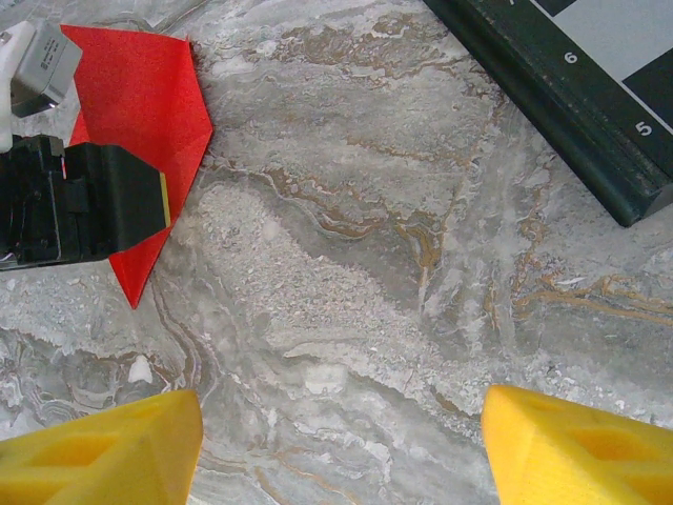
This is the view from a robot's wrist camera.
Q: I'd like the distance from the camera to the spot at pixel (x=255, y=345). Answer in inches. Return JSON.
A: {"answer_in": 9.2}
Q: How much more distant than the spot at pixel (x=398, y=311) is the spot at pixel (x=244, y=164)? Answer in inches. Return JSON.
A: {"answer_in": 2.6}
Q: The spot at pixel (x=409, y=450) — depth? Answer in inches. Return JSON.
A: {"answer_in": 7.4}
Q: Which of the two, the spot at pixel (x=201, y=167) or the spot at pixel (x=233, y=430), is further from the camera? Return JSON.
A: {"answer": "spot at pixel (x=201, y=167)"}
